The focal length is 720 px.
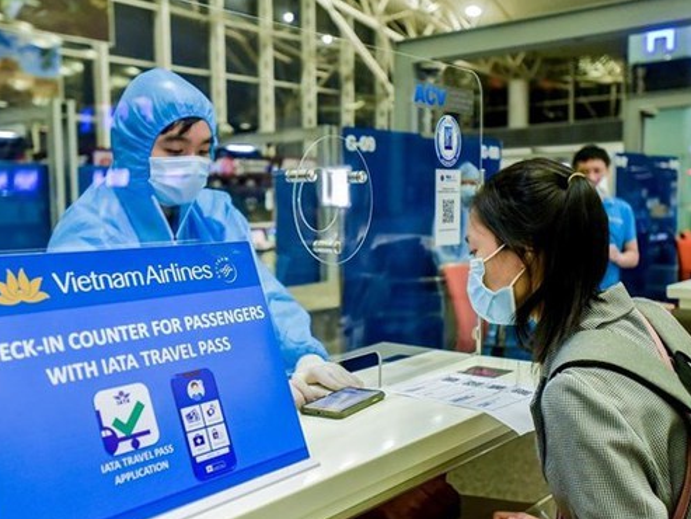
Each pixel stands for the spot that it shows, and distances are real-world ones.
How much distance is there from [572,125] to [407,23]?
9.19 ft

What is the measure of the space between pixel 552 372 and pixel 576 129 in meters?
9.81

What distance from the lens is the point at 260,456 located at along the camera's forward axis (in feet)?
3.59

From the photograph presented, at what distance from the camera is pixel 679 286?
4.01m

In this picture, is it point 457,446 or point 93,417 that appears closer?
point 93,417

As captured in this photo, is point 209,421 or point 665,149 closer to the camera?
point 209,421

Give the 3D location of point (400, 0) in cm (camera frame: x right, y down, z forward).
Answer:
(68, -320, 893)

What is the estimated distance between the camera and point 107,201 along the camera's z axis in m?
1.67

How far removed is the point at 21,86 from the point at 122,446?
1.56 meters

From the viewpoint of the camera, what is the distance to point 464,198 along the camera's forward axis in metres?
2.26

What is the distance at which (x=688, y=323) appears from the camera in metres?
2.82

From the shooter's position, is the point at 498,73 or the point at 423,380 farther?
the point at 498,73

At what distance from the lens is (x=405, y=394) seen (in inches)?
63.7

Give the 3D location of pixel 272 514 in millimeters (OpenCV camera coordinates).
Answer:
(-104, 363, 1024)

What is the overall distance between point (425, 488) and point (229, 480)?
0.75 m

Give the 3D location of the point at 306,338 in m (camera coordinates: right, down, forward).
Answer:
(-0.10, 0.21, 1.91)

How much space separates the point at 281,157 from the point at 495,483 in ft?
4.57

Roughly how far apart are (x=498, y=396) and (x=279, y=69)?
1.96 meters

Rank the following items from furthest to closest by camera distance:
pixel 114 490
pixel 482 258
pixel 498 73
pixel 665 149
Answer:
pixel 498 73
pixel 665 149
pixel 482 258
pixel 114 490

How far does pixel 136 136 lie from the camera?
170 centimetres

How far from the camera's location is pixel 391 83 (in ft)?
9.21

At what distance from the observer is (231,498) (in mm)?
1020

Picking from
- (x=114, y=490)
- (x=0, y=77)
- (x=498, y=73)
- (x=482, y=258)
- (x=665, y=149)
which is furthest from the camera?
(x=498, y=73)
